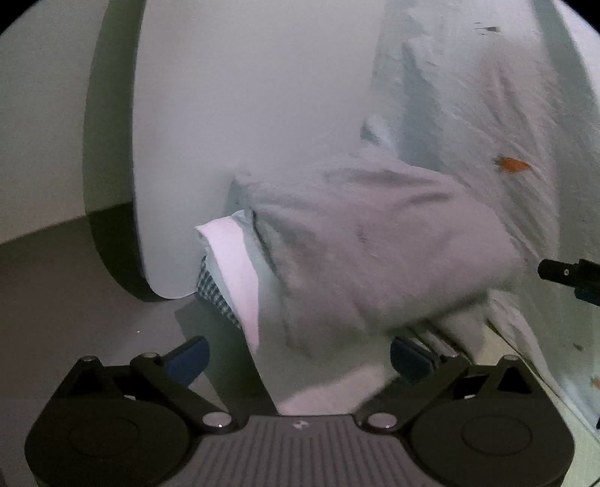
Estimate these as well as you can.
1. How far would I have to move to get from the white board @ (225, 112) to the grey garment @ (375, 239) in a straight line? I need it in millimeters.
210 millimeters.
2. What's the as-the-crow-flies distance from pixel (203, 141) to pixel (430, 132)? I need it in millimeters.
398 millimeters.
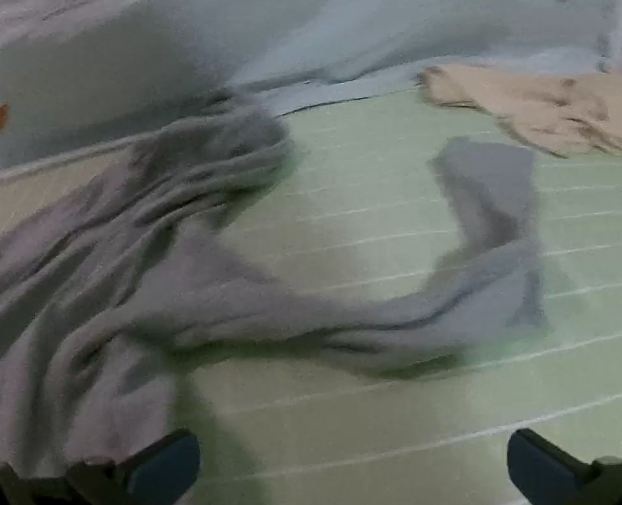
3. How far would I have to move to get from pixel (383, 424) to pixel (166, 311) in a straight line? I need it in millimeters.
157 millimeters.
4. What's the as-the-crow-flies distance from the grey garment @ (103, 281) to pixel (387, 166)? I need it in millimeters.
291 millimeters.
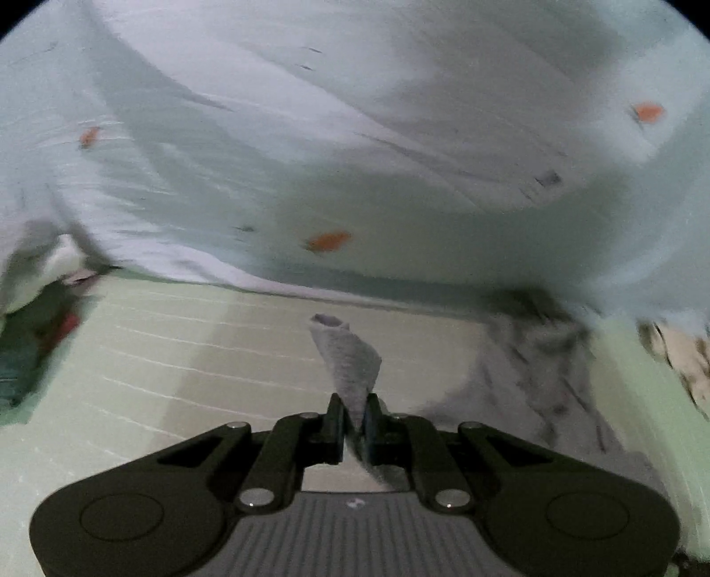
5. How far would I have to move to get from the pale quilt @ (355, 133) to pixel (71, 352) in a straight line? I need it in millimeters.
501 millimeters.
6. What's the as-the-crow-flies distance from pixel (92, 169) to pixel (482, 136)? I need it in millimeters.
598 millimeters.
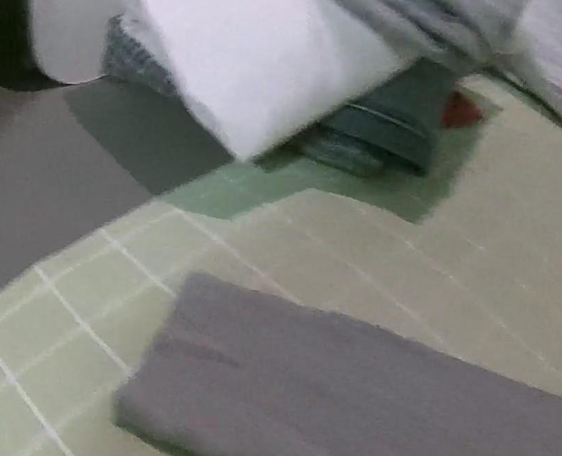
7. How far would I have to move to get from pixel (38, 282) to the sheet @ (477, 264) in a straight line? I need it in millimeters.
276 millimeters.
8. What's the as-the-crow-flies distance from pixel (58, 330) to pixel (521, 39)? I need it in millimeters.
563 millimeters.
